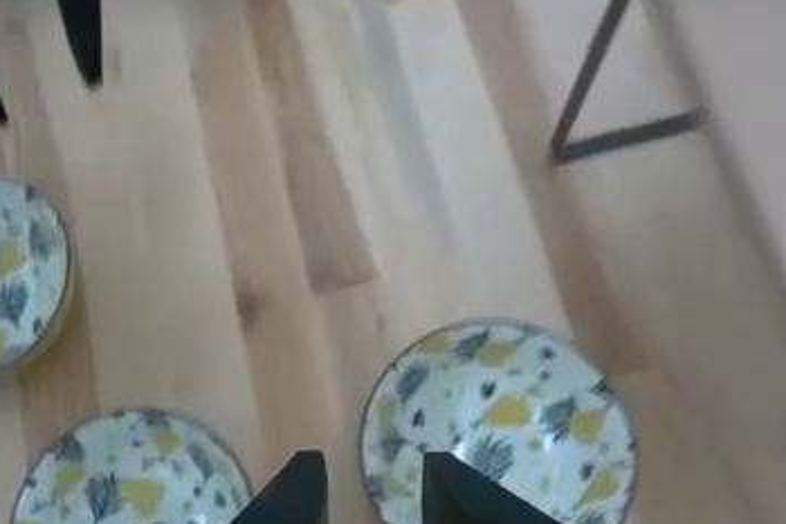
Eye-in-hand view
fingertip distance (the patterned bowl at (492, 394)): 27 centimetres.
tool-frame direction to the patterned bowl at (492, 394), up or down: Down.
